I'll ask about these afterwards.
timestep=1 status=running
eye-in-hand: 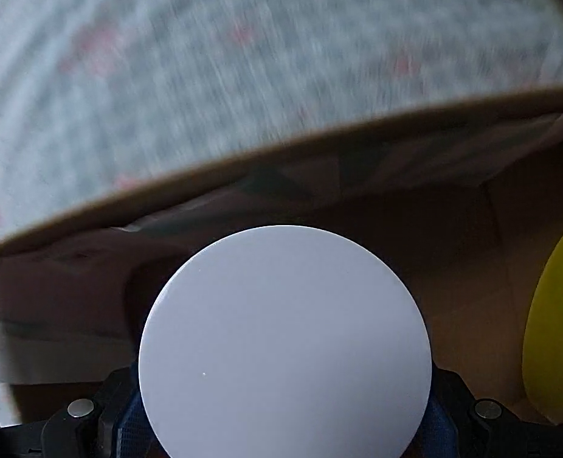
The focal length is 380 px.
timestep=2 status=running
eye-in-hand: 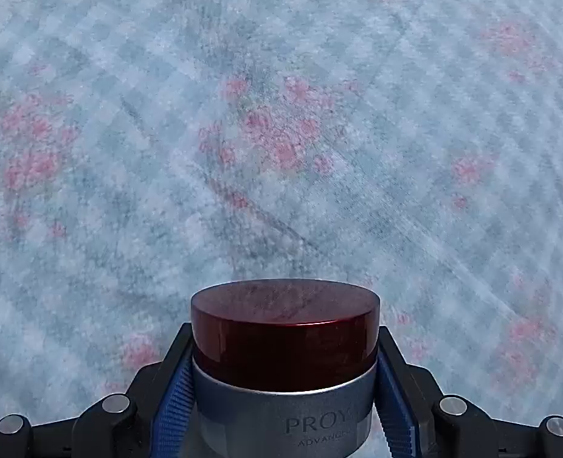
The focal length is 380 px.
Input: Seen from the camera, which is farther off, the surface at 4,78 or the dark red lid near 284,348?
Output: The surface at 4,78.
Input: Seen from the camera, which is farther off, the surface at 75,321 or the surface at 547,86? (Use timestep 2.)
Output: The surface at 547,86.
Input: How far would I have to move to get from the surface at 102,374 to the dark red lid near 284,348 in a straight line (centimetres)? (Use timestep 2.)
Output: Roughly 6.8 centimeters.
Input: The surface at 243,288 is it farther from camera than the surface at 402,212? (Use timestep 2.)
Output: Nope.
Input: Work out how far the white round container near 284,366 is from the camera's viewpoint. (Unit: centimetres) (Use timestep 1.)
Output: Roughly 7.7 centimeters.
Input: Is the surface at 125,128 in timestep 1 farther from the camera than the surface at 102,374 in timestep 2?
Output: Yep.
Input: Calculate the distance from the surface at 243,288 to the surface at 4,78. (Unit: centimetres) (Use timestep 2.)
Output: Roughly 12.4 centimeters.
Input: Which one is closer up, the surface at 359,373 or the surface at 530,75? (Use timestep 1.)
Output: The surface at 359,373.
